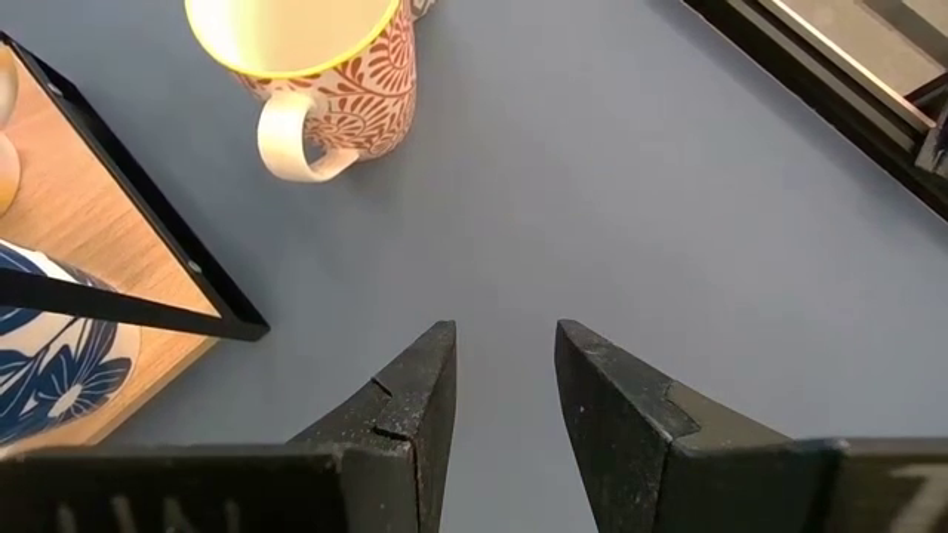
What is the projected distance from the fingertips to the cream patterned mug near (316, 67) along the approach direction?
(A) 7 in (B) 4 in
B

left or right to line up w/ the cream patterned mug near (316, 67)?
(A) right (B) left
B

